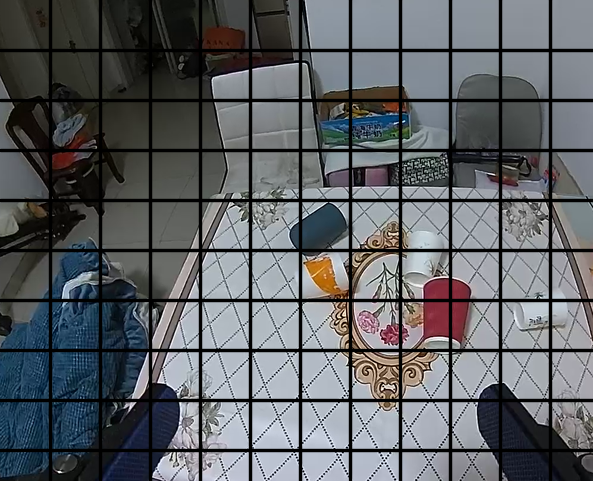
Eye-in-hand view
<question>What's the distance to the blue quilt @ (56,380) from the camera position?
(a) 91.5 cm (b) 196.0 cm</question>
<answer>a</answer>
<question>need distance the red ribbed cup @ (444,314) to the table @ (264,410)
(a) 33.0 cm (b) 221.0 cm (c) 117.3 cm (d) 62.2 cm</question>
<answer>a</answer>
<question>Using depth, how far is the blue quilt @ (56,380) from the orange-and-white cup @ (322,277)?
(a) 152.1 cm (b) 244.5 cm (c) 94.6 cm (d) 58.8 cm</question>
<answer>c</answer>
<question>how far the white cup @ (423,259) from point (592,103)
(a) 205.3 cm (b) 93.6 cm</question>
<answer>b</answer>
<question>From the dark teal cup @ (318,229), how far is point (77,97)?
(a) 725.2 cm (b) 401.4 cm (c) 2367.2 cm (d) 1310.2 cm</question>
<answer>b</answer>
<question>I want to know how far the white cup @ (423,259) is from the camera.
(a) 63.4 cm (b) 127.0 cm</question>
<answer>a</answer>
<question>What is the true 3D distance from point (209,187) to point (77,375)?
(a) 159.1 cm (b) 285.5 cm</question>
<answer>a</answer>
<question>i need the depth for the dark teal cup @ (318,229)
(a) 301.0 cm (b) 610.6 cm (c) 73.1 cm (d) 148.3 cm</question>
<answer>c</answer>
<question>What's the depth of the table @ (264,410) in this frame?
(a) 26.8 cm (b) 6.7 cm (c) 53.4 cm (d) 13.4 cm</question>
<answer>c</answer>
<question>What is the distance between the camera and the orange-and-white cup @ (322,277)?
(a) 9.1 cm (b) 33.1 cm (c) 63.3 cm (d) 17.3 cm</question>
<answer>c</answer>
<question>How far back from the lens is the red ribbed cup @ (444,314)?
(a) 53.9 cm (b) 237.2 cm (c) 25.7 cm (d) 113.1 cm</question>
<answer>a</answer>
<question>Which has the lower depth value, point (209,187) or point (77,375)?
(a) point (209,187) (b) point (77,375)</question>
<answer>b</answer>
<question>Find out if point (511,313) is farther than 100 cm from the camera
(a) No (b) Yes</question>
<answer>a</answer>
